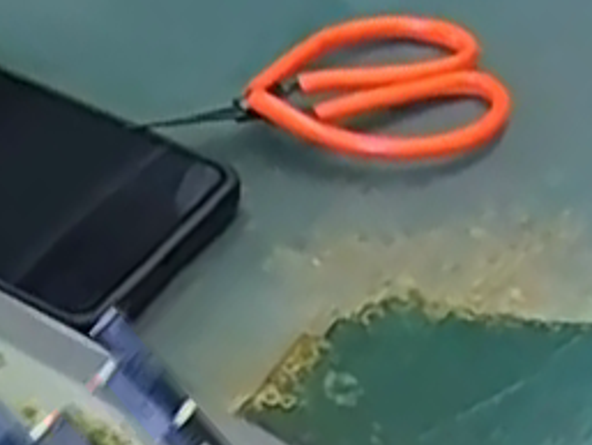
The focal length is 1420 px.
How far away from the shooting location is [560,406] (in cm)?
38.1

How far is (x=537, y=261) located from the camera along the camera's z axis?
41.7cm

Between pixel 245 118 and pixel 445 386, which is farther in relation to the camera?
pixel 245 118

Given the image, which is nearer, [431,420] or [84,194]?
[431,420]

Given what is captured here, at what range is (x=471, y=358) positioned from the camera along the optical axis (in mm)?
394

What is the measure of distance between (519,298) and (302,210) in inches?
2.90

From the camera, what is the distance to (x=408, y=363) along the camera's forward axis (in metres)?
0.39

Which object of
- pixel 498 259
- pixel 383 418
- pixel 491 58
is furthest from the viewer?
pixel 491 58

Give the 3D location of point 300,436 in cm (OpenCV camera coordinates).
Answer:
(0.1, 5.7, 37.6)

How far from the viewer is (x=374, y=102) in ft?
1.51

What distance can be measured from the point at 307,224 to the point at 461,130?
0.06m

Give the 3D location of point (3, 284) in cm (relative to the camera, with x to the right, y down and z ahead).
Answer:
(-8.2, 1.7, 40.0)

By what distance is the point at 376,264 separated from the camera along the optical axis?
0.42 m

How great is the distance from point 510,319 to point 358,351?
1.75 inches

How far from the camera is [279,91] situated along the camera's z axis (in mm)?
462

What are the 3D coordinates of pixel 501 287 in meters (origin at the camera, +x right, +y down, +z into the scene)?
(0.059, 0.019, 0.410)

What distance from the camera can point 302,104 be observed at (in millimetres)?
457

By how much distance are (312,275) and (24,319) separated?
8.6 centimetres

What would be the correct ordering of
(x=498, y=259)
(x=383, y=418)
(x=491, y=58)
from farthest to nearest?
(x=491, y=58) → (x=498, y=259) → (x=383, y=418)

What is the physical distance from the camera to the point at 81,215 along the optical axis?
42.2 centimetres

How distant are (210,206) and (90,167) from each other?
0.04 m

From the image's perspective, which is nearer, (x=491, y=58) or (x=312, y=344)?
(x=312, y=344)

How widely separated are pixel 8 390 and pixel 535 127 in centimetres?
20.1
